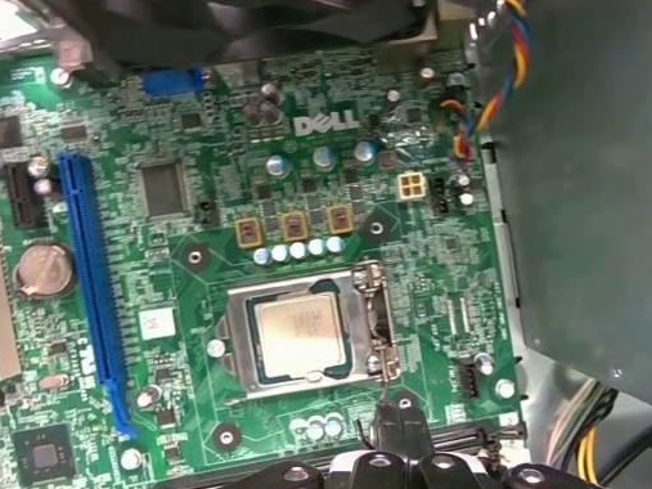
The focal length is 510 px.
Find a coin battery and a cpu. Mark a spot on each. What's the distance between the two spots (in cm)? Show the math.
Coin battery: at (43, 270), depth ≈ 19.7 cm
Cpu: at (298, 337), depth ≈ 20.5 cm
Offset across the image ≈ 10.3 cm
Depth offset = 20.5 − 19.7 = 0.8 cm
Distance = √(offset across the image² + depth offset²) = √(10.3² + 0.8²) = 10.3 cm
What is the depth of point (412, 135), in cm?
21.4
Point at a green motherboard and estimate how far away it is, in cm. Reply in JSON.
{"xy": [174, 258], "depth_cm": 20.7}
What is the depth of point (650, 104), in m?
0.12
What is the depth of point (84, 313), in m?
0.20
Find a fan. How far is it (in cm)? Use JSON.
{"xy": [264, 0], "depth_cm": 12.6}
